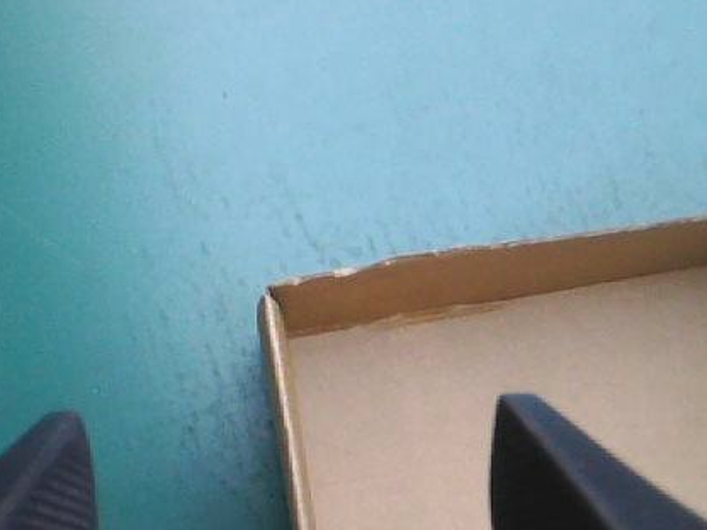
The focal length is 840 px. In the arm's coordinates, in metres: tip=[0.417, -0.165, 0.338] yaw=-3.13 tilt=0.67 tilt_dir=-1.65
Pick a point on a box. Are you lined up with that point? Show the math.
Box: pixel (561, 386)
Going straight down, the gripper lands at: (249, 492)
Gap right in the image ≈ 0.139 m
Gap up in the image ≈ 0.041 m
Image right, in the arm's axes = (cos(yaw), sin(yaw)) = (cos(-3.13), sin(-3.13)) = (-1.000, -0.012)
Image up, in the arm's axes = (-sin(yaw), cos(yaw)) = (0.012, -1.000)
Move = gap right × image right + gap up × image up = 0.139 × (-1.000, -0.012) + 0.041 × (0.012, -1.000) = (-0.139, -0.043) m
New position = tip + move = (0.417, -0.165) + (-0.139, -0.043) = (0.278, -0.208) m
Length of the move = √((-0.139)² + (-0.043)²) = 0.145 m
Lined up (within 0.02 m)? 0.145 ≥ 0.02, so no
